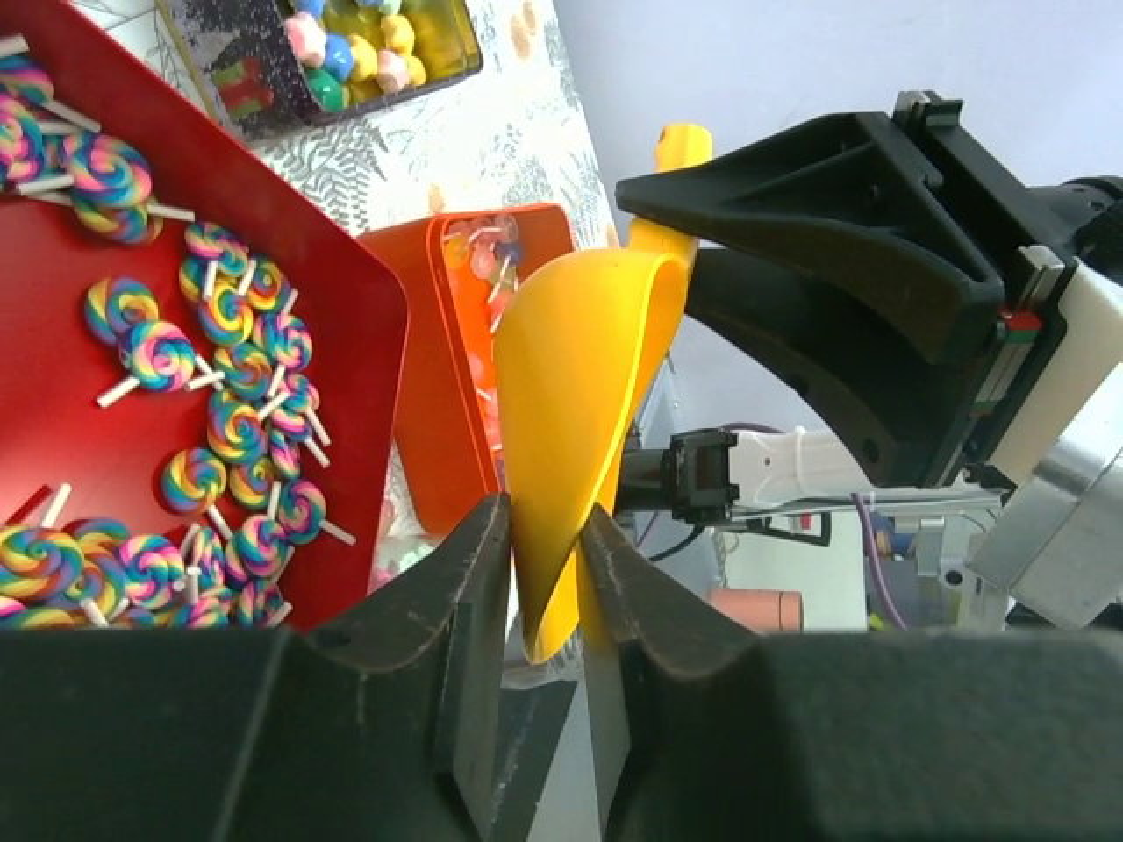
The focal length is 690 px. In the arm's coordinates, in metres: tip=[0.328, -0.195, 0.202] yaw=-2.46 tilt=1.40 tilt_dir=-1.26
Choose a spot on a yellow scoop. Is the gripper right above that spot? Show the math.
Yellow scoop: at (586, 332)
Going straight down, the gripper lands at: (86, 544)
Error right in the image ≈ -0.009 m (measured in the arm's xy plane; from this camera angle, the point appears right of the landing spot)
Error up in the image ≈ 0.035 m
Image right, in the arm's axes = (cos(yaw), sin(yaw)) = (cos(-2.46), sin(-2.46)) = (-0.777, -0.630)
Image up, in the arm's axes = (-sin(yaw), cos(yaw)) = (0.630, -0.777)
Move = error right × image right + error up × image up = -0.009 × (-0.777, -0.630) + 0.035 × (0.630, -0.777) = (0.029, -0.022) m
Goal = tip + move = (0.328, -0.195) + (0.029, -0.022) = (0.357, -0.217) m
Length of the move = √(0.029² + (-0.022)²) = 0.036 m
Lined up (within 0.02 m)? 0.036 ≥ 0.02, so no
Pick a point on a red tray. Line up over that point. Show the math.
Red tray: at (111, 451)
Going straight down, the gripper lands at: (86, 544)
Error right in the image ≈ 0.014 m
Error up in the image ≈ 0.035 m
Image right, in the arm's axes = (cos(yaw), sin(yaw)) = (cos(-2.46), sin(-2.46)) = (-0.777, -0.630)
Image up, in the arm's axes = (-sin(yaw), cos(yaw)) = (0.630, -0.777)
Move = error right × image right + error up × image up = 0.014 × (-0.777, -0.630) + 0.035 × (0.630, -0.777) = (0.011, -0.036) m
Goal = tip + move = (0.328, -0.195) + (0.011, -0.036) = (0.339, -0.231) m
Length of the move = √(0.011² + (-0.036)²) = 0.038 m
Already lined up (within 0.02 m)? 0.038 ≥ 0.02, so no
